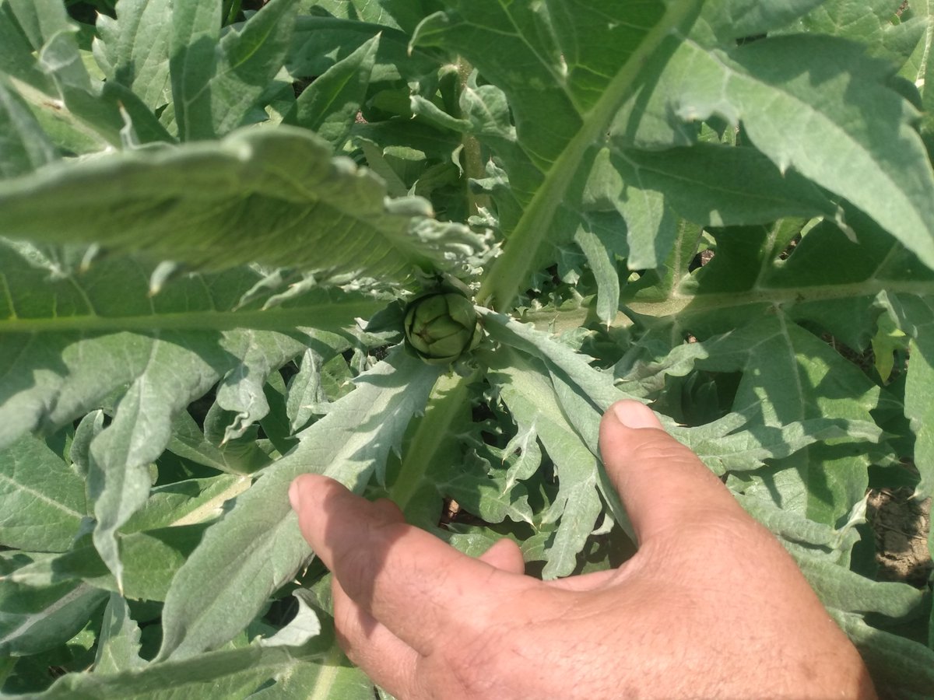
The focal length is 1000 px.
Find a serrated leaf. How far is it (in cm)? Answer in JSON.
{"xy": [271, 517], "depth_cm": 31.4}
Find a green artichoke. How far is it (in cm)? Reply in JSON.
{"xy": [440, 327], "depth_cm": 32.4}
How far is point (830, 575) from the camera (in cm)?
30.7
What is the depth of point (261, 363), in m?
0.32
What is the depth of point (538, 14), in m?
0.28
